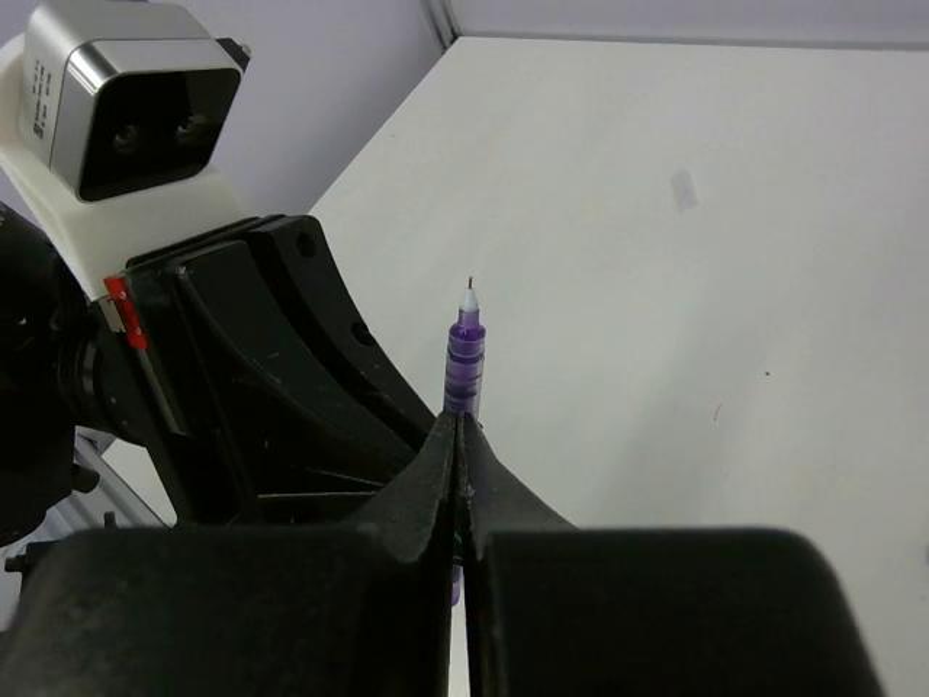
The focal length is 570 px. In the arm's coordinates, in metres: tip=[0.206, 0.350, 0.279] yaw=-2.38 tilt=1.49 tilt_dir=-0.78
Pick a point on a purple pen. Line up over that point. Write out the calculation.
Purple pen: at (466, 334)
Where the gripper would land: (606, 615)
Offset right in the picture ≈ 0.010 m, after correcting for the viewing angle (in raw pixels, the point is left of the landing spot)
Offset up in the picture ≈ 0.016 m
Picture right, in the arm's axes = (cos(yaw), sin(yaw)) = (cos(-2.38), sin(-2.38)) = (-0.724, -0.690)
Picture up, in the arm's axes = (-sin(yaw), cos(yaw)) = (0.690, -0.724)
Move = offset right * picture right + offset up * picture up = 0.010 * (-0.724, -0.690) + 0.016 * (0.690, -0.724) = (0.004, -0.018) m
Goal = tip + move = (0.206, 0.350) + (0.004, -0.018) = (0.210, 0.332) m
Distance to move = sqrt(0.004^2 + (-0.018)^2) = 0.018 m
Lined up to begin with (within 0.02 m)? 0.018 < 0.02, so yes
